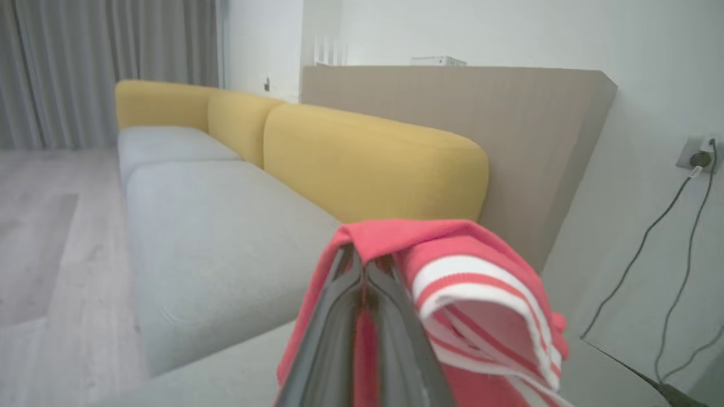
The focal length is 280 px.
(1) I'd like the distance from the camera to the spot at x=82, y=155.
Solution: 2.29 m
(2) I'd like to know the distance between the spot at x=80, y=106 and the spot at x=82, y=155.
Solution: 0.57 m
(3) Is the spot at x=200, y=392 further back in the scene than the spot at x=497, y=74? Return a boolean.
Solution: false
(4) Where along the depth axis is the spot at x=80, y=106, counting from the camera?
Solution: 2.45 m
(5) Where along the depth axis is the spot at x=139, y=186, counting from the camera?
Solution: 1.02 m
